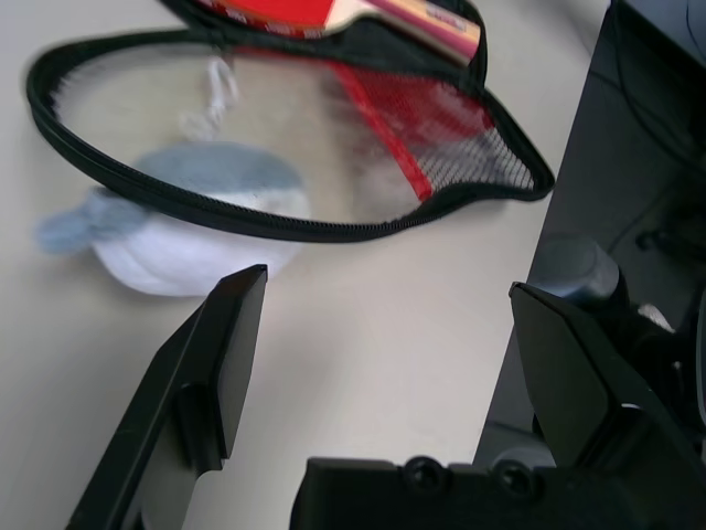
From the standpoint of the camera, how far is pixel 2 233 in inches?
7.47

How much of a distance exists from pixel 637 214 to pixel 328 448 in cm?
159.1

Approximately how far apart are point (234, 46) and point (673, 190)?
1.78 meters

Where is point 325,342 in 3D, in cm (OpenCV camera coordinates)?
(-1.4, 3.9, 22.3)

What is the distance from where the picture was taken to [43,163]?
203 mm

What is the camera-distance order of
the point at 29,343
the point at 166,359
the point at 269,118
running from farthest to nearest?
the point at 269,118 > the point at 29,343 > the point at 166,359

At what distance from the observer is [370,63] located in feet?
0.93

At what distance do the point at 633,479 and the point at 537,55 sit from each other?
15.11 inches

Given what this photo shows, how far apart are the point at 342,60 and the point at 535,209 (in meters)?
0.16

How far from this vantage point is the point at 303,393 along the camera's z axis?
0.692 feet

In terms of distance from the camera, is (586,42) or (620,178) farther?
(620,178)

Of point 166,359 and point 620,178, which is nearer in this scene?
point 166,359

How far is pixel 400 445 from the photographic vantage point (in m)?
0.22

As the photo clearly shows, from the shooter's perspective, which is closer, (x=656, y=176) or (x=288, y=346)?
(x=288, y=346)

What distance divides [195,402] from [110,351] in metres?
0.14

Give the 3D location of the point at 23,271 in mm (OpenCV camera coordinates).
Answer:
(-144, 2, 189)

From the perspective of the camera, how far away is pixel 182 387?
2.99 inches

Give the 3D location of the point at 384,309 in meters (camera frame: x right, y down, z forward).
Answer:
(0.017, 0.023, 0.243)

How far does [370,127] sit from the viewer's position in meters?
0.28

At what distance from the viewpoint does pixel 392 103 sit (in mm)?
286

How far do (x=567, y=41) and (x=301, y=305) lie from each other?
1.153 feet

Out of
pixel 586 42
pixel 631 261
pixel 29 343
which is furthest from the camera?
pixel 631 261

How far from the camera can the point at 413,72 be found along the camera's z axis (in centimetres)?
29.7
